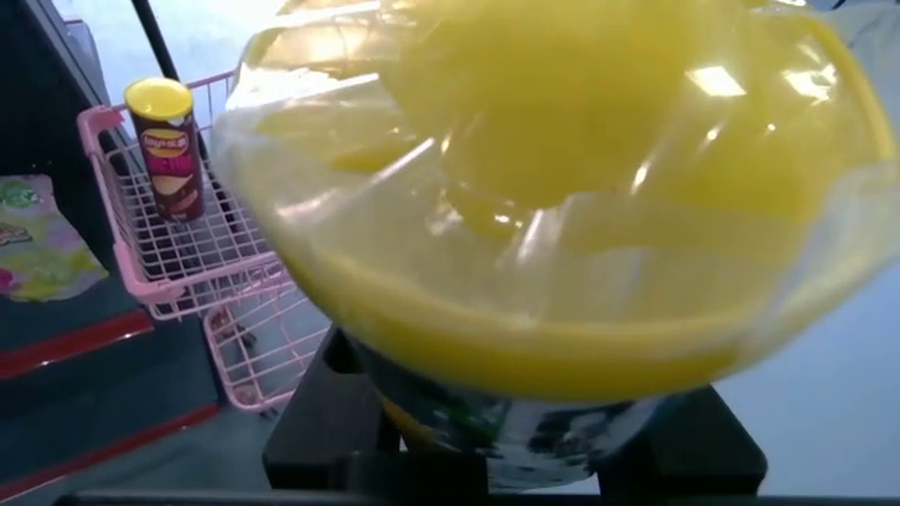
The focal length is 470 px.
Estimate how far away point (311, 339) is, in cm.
124.5
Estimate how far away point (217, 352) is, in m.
1.07
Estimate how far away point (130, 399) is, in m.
1.00
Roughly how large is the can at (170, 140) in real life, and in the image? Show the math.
True size ≈ 20.6 cm
Opposite edges: (152, 77), (193, 218)
Size in pixels = √((193 − 152)² + (218 − 77)²) = 147 px
